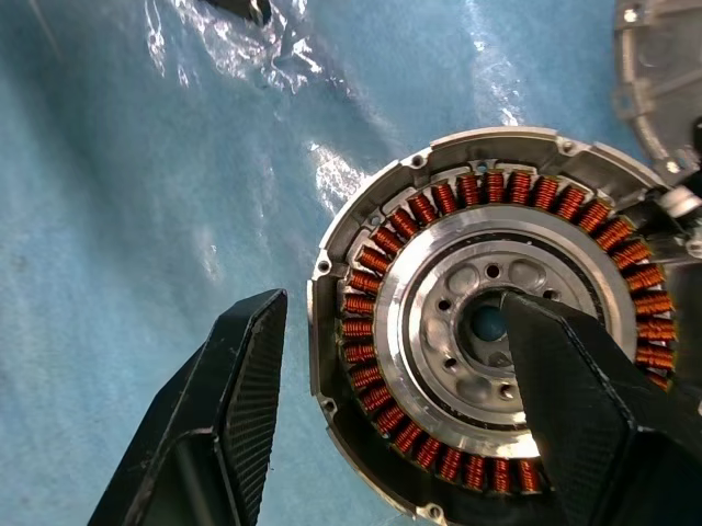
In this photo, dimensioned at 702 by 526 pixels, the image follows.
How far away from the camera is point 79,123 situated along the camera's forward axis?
0.494 feet

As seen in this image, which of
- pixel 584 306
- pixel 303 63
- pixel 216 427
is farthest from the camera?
pixel 303 63

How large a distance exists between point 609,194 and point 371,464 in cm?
8.9

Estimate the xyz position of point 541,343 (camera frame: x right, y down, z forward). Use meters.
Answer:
(0.039, 0.016, 0.086)

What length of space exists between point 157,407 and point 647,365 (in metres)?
0.109

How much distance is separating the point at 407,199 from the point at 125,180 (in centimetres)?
9.8

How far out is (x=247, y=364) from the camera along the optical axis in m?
0.070

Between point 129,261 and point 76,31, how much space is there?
0.279ft

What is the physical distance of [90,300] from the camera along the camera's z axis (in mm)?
149

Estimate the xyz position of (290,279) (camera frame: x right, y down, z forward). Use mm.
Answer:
(-18, 5, 140)

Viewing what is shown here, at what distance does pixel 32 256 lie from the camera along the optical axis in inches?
5.99

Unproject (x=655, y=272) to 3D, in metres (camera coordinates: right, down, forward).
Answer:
(0.074, 0.002, 0.103)

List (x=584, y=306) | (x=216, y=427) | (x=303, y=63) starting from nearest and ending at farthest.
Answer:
(x=216, y=427)
(x=584, y=306)
(x=303, y=63)

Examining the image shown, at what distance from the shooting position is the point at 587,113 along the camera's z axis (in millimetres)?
125

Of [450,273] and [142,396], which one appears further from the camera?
[142,396]

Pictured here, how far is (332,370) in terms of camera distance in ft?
0.378

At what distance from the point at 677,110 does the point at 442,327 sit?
0.235 feet

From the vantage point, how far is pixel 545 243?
109 millimetres

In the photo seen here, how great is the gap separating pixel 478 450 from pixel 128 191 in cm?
13.6

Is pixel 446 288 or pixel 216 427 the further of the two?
pixel 446 288

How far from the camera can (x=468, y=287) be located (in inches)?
4.46

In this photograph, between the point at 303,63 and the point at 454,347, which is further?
the point at 303,63

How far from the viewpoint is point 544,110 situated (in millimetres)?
127
